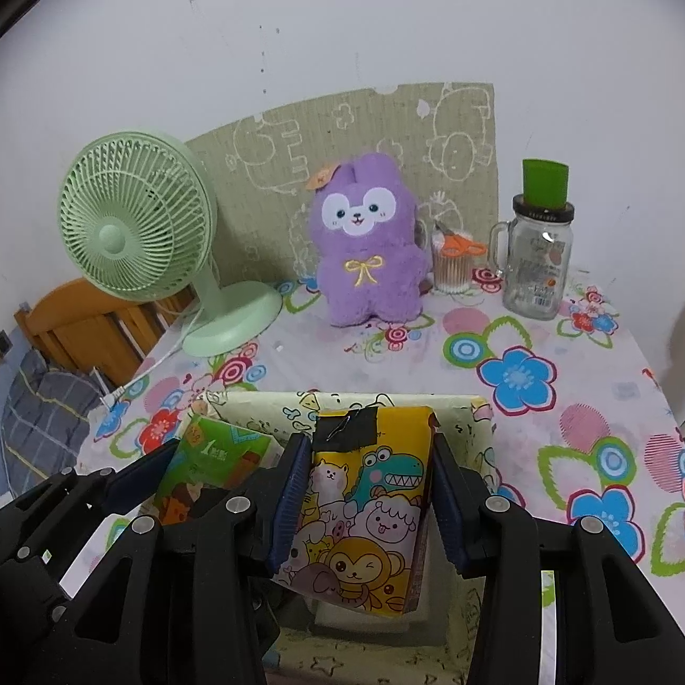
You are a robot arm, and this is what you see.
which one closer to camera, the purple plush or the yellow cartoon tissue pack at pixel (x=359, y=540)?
The yellow cartoon tissue pack.

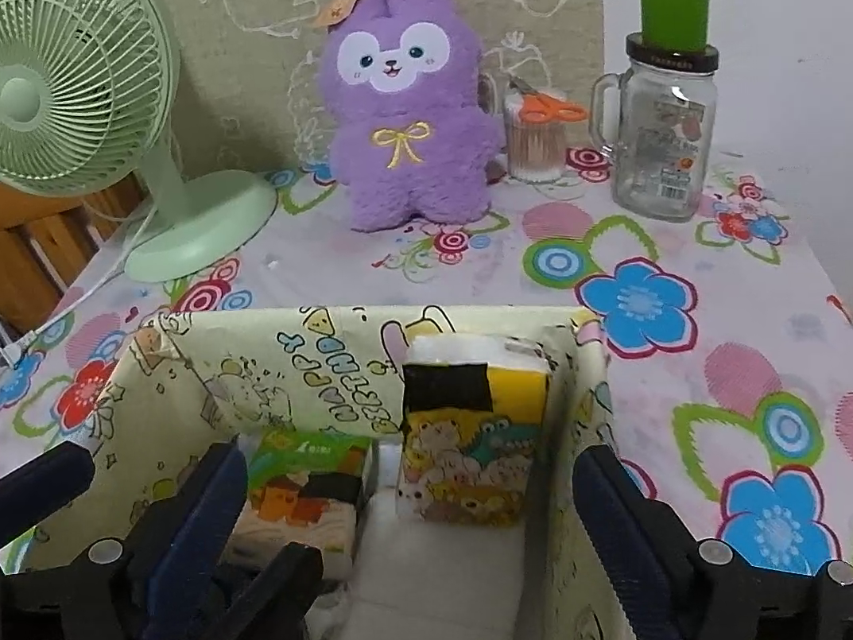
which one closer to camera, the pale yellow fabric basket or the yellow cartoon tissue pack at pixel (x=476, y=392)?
The yellow cartoon tissue pack.

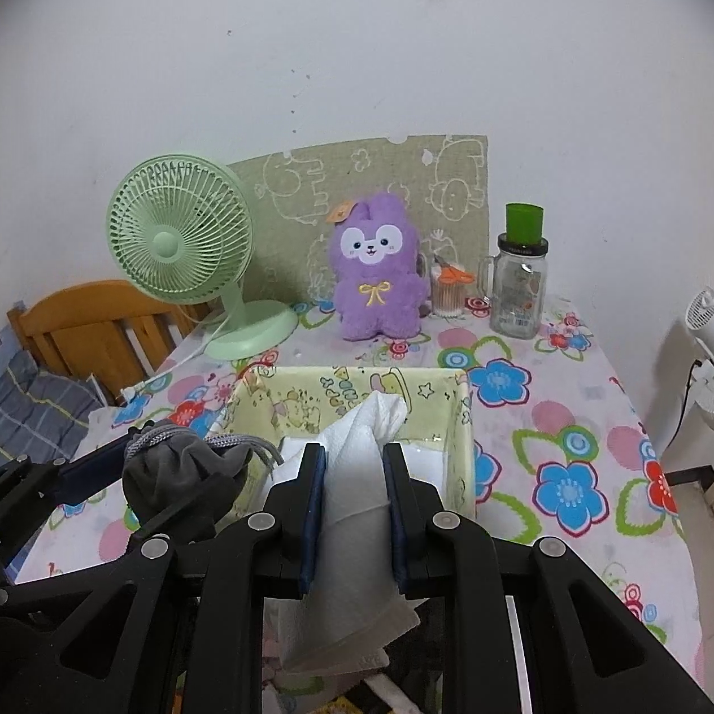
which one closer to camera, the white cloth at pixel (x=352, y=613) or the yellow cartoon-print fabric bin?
The white cloth.

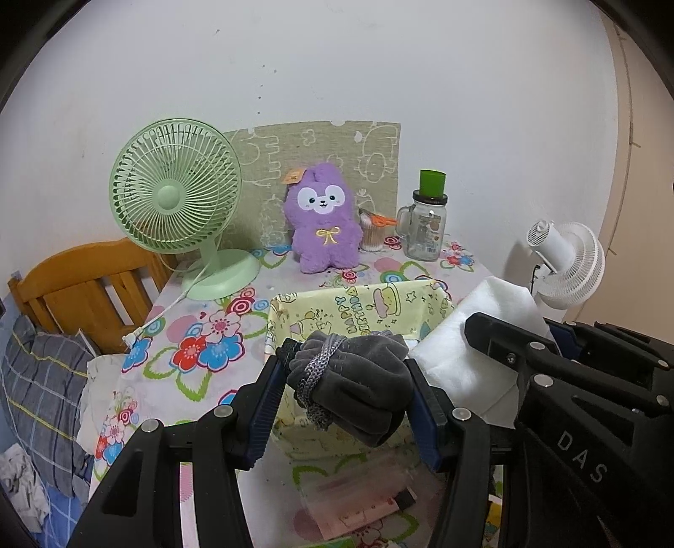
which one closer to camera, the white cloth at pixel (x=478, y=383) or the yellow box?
The white cloth.

